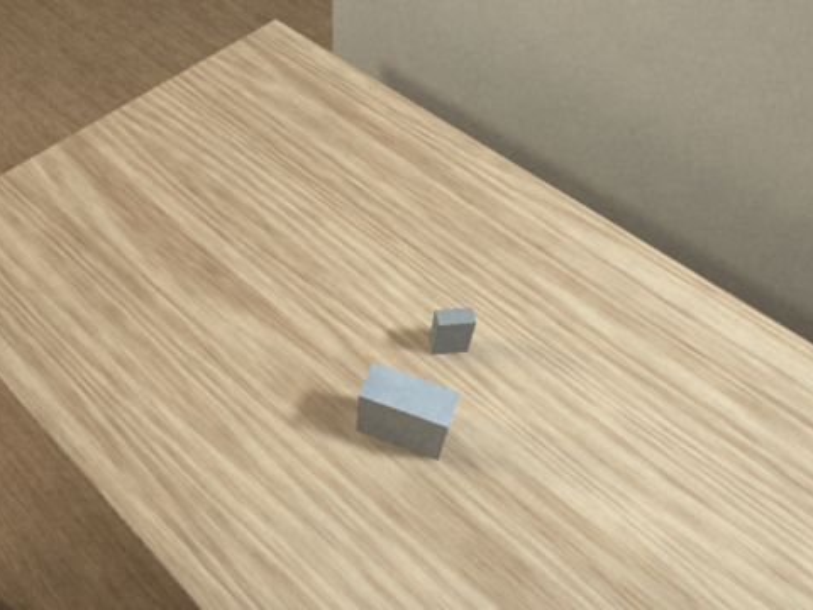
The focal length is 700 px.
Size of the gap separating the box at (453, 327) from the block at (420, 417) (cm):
7.2
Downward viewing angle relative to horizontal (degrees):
55
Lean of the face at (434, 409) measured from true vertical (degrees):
90
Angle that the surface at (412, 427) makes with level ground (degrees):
90
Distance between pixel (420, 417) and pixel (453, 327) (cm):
11.7
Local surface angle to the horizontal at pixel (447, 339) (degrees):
90
